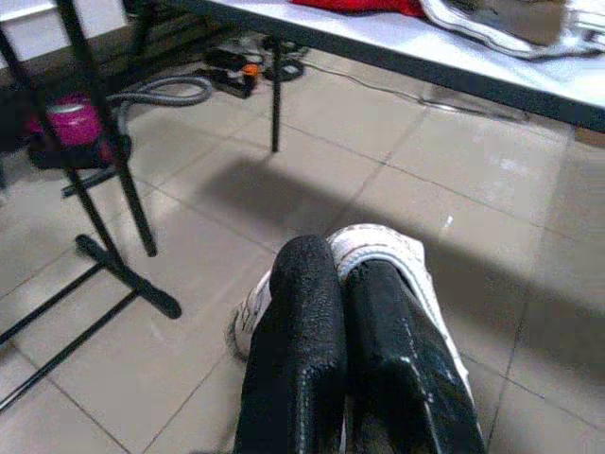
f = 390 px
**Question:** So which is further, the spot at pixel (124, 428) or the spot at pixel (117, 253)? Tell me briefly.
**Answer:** The spot at pixel (117, 253), it's more distant.

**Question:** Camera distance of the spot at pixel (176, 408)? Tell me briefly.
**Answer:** I'd estimate 769 millimetres.

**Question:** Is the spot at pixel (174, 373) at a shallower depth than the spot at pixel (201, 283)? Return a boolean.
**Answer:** True

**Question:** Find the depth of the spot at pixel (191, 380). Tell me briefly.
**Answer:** It's roughly 806 millimetres from the lens.

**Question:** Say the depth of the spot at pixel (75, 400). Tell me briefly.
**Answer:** 769 millimetres or so.

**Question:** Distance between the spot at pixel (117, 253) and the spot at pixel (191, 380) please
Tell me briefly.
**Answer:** That's roughly 368 millimetres.

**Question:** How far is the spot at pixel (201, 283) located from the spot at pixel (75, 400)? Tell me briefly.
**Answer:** I'd say 353 millimetres.

